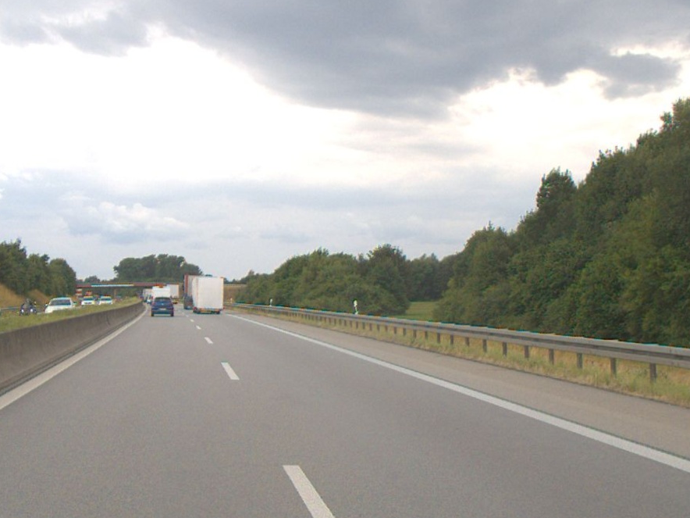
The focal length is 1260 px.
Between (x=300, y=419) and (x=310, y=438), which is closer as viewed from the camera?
(x=310, y=438)

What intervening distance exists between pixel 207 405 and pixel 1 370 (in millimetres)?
5150

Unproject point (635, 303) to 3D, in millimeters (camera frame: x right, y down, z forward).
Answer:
(17957, 2678, 81036)

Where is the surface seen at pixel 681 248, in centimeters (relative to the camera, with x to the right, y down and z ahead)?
(1869, -51, 7303)

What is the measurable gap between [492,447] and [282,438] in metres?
2.20

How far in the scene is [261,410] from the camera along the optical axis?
16.7 metres

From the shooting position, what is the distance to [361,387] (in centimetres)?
2094

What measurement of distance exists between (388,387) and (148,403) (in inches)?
193

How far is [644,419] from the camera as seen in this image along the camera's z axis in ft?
52.6

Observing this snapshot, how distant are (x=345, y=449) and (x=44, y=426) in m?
3.86

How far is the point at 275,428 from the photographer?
574 inches

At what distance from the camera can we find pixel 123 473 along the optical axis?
34.9 ft

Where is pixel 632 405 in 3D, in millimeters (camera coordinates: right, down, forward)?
(3985, 1961, 18108)

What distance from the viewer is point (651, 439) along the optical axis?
45.7ft

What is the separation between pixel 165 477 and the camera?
10.4m

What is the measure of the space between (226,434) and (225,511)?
4877mm

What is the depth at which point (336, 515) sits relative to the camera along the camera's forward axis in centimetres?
878

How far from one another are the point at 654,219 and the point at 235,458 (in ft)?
224

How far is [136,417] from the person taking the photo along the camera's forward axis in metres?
15.5

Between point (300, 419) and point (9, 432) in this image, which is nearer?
point (9, 432)
